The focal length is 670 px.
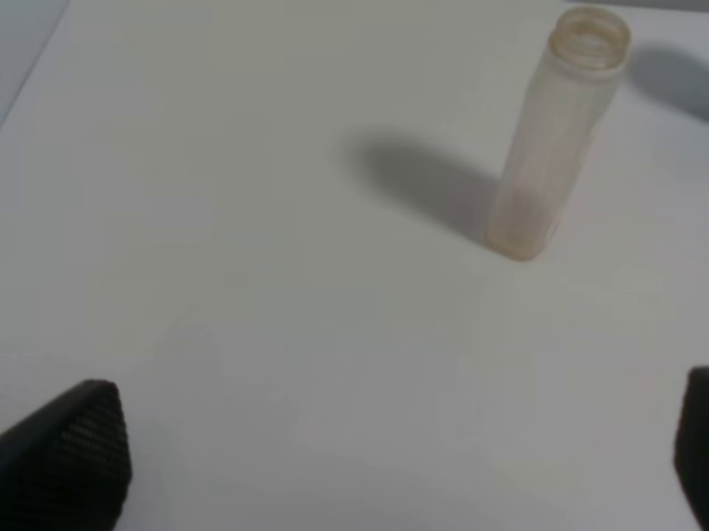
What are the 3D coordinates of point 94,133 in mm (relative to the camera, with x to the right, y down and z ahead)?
(-183, -91, 480)

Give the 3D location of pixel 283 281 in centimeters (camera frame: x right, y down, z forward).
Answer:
(-4.3, 1.2, 40.8)

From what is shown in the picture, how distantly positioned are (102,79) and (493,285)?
0.332m

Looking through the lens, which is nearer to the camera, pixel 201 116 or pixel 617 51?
pixel 617 51

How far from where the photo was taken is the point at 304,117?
49.2cm

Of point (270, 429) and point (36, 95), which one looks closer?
point (270, 429)

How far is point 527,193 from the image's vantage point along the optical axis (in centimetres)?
37.9

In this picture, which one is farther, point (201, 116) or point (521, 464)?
point (201, 116)

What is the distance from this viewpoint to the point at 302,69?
524 mm

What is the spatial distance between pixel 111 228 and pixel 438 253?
20.7 cm

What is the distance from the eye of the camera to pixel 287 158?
18.45 inches

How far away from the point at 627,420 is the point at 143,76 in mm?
410

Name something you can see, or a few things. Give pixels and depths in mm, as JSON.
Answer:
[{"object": "bottle", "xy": [554, 145], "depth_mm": 348}]

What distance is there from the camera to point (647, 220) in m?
0.441

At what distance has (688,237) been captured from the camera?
1.422ft

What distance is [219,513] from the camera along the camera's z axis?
1.050 ft

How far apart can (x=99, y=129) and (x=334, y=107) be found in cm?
16.8

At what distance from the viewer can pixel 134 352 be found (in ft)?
1.231
